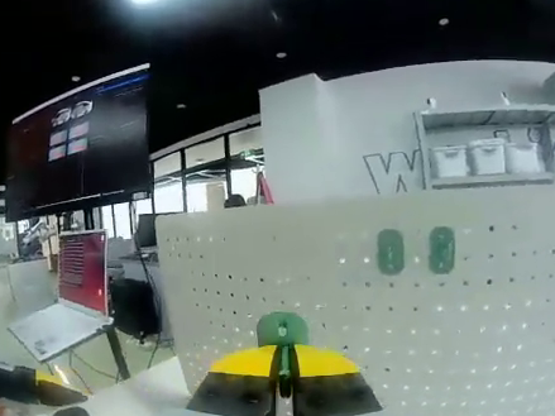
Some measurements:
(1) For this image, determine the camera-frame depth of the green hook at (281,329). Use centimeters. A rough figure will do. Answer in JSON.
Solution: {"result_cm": 12}
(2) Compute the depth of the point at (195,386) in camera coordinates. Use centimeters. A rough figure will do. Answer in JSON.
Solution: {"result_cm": 41}
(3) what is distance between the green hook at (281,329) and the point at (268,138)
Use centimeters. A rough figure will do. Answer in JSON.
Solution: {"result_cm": 302}
